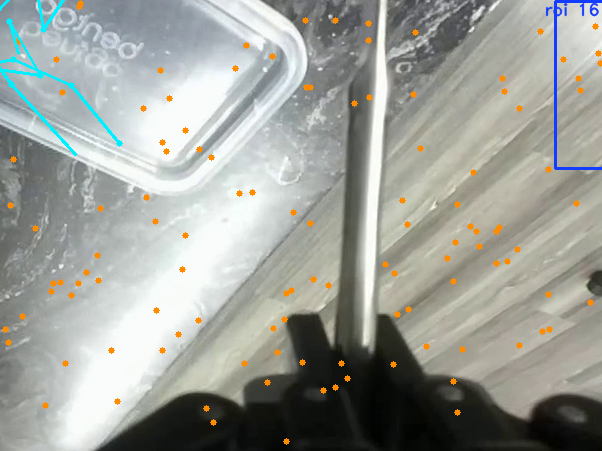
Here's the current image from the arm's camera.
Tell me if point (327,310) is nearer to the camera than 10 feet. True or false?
True.
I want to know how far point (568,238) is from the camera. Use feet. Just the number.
6.5
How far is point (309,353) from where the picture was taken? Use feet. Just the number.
0.5
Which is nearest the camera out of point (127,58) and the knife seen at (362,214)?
knife seen at (362,214)
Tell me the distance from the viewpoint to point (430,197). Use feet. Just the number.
6.0
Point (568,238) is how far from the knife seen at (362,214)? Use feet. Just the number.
6.4
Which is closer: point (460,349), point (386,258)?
point (386,258)
